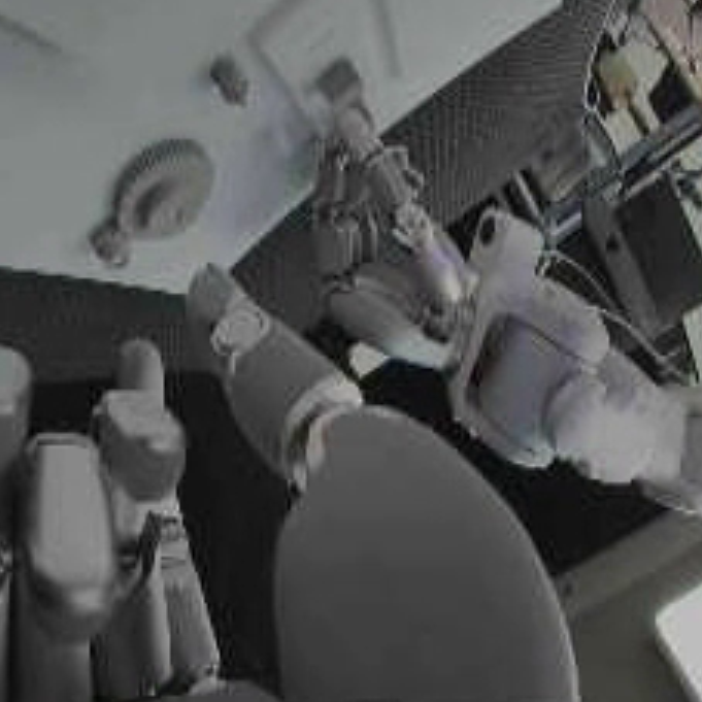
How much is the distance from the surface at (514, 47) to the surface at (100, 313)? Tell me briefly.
Around 15.3 inches, point to point.
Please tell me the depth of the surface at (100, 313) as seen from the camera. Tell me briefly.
The surface at (100, 313) sits about 11.1 inches away.
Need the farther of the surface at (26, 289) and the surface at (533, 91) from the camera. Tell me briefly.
My answer is the surface at (533, 91).
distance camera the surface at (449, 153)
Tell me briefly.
Roughly 18.0 inches.
